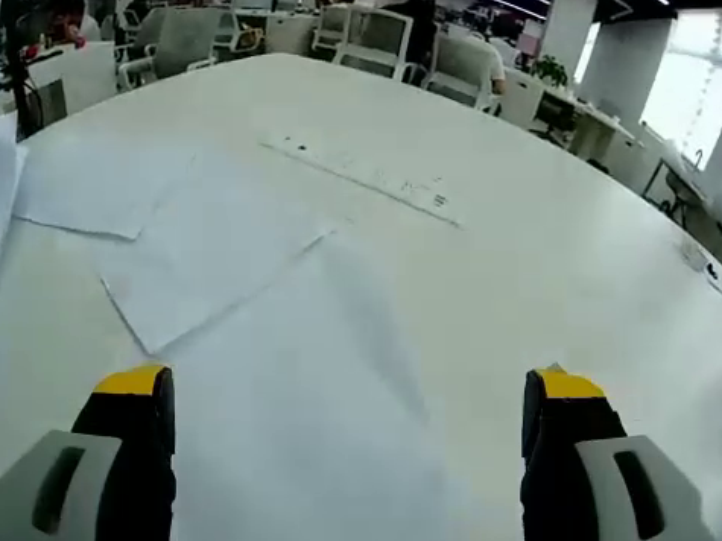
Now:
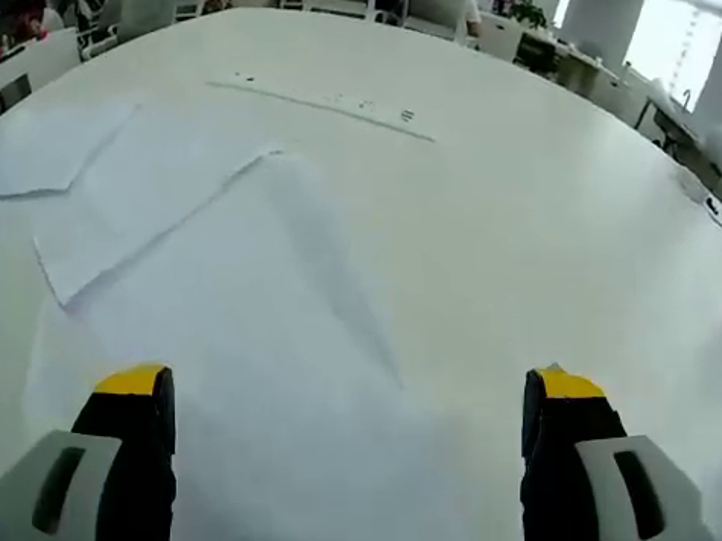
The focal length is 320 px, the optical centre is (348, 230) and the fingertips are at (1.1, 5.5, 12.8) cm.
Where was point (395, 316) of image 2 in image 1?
[427, 384]
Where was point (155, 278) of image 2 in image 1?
[232, 342]
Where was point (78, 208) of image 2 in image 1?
[147, 259]
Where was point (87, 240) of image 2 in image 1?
[160, 295]
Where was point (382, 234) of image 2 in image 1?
[418, 315]
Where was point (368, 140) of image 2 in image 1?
[408, 225]
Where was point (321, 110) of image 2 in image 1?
[367, 189]
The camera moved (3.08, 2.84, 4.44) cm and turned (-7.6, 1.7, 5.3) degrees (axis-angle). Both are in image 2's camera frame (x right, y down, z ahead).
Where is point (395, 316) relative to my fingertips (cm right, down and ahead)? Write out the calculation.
Match in image 1: (427, 384)
Lens distortion: too large to triangulate
Depth ≈ 16.5 cm
Right of the camera ≈ 2.5 cm
Down from the camera ≈ 4.6 cm
Offset = (right, down, depth) - fingertips = (2.5, 4.6, 16.5) - (1.1, 5.5, 12.8) = (1.4, -0.9, 3.7) cm
Would closing now pinch that exact spot? no
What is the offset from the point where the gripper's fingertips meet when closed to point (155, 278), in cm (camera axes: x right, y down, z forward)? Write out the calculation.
Match in image 1: (232, 342)
Lens distortion: too large to triangulate
Depth ≈ 15.9 cm
Right of the camera ≈ -11.1 cm
Down from the camera ≈ 2.8 cm
Offset = (right, down, depth) - fingertips = (-11.1, 2.8, 15.9) - (1.1, 5.5, 12.8) = (-12.2, -2.7, 3.1) cm
Would closing now pinch that exact spot? no
